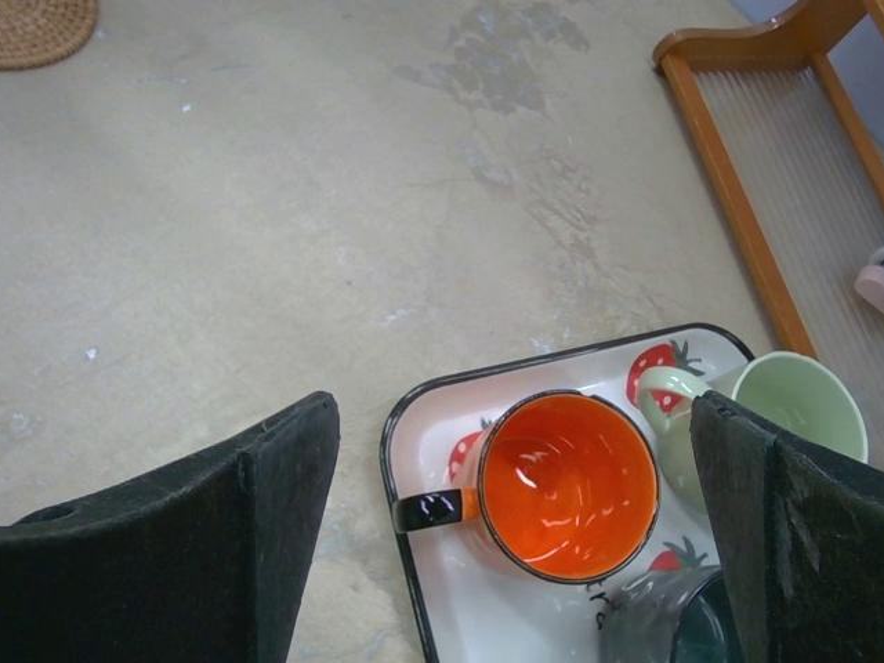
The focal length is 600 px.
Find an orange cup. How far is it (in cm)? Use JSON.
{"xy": [551, 493], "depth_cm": 34.8}
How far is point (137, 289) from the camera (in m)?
0.330
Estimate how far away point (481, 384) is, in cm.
36.0
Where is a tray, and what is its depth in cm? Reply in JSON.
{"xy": [491, 615], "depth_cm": 32.5}
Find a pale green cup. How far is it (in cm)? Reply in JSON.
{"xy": [783, 386], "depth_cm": 35.2}
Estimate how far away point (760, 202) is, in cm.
47.9
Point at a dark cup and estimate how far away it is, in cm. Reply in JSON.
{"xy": [670, 618], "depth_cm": 27.3}
